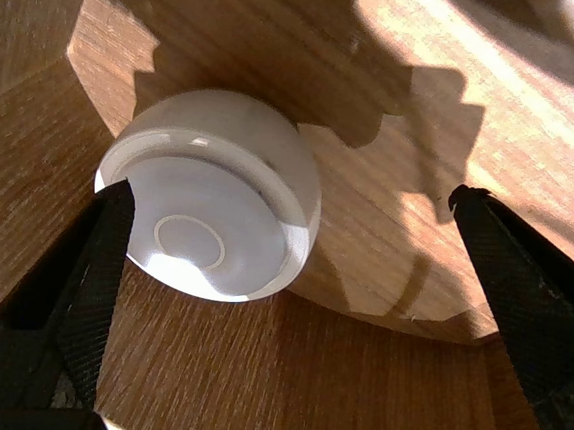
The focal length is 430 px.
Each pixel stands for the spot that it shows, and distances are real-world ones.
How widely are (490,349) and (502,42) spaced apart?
0.162 m

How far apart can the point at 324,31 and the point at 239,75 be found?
3.7 centimetres

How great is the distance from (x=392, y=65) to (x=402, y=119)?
0.022 meters

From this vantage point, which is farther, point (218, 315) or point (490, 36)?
point (218, 315)

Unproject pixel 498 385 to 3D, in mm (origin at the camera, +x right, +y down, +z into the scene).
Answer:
(104, 85, 221)

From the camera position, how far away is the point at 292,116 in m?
0.174

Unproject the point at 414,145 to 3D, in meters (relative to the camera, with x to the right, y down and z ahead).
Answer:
(0.050, -0.027, 0.172)

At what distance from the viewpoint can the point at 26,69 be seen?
154 mm

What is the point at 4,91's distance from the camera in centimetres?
14.9

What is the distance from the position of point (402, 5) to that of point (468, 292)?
0.140 m

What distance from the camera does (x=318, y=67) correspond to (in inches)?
6.26

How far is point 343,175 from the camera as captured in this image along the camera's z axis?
0.613 feet

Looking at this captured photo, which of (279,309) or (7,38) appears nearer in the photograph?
(7,38)

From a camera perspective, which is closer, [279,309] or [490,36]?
[490,36]

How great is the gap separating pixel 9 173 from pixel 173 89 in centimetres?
7.2

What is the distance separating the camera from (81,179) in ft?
0.587

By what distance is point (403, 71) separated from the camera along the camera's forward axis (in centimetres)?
15.4

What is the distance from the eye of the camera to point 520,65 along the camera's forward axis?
14.7 centimetres

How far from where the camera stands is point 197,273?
15.3cm

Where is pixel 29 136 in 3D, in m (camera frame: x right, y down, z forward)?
(-0.101, -0.031, 0.159)

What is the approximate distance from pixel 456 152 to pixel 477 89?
0.026 metres
